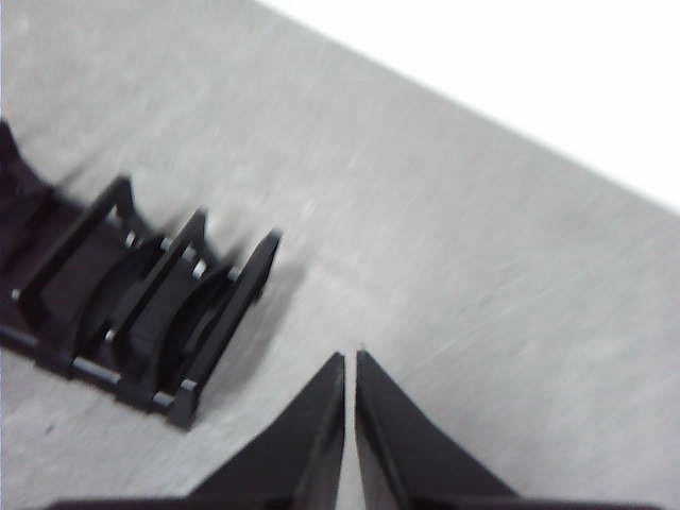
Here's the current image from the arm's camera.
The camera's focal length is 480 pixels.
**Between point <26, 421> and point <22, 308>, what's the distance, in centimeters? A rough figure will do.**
about 8 centimetres

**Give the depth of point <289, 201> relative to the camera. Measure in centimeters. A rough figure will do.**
about 45 centimetres

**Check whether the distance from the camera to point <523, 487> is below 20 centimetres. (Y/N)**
N

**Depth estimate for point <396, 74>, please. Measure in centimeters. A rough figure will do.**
about 62 centimetres

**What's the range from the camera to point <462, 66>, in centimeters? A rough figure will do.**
about 60 centimetres

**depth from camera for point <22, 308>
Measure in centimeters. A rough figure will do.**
about 26 centimetres

